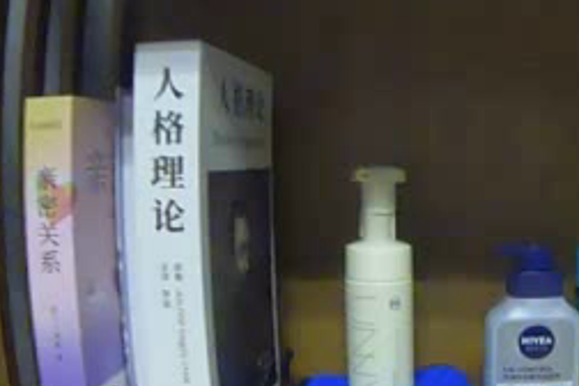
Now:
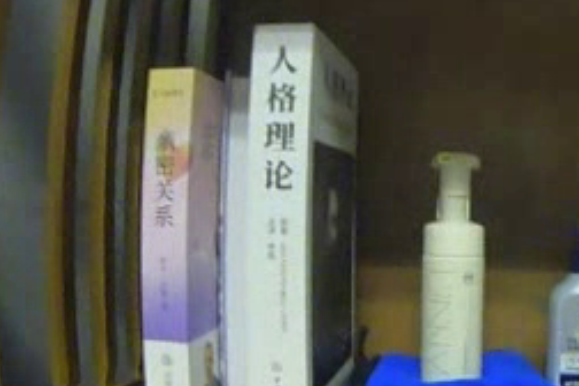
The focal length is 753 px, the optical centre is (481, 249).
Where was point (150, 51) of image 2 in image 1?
[36, 67]
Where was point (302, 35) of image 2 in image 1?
[188, 54]
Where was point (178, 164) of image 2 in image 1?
[60, 204]
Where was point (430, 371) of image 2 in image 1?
out of view
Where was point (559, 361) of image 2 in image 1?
out of view
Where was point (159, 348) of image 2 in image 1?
out of view
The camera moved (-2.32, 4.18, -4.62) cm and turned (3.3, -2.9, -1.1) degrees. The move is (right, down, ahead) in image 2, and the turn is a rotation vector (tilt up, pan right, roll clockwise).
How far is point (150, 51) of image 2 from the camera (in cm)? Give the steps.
Same point in image 1: (36, 67)
Lens distortion: too large to triangulate
Depth by eye ~ 46.5 cm
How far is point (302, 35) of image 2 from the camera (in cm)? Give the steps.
Same point in image 1: (188, 54)
Lens distortion: too large to triangulate
Depth by eye ~ 40.1 cm
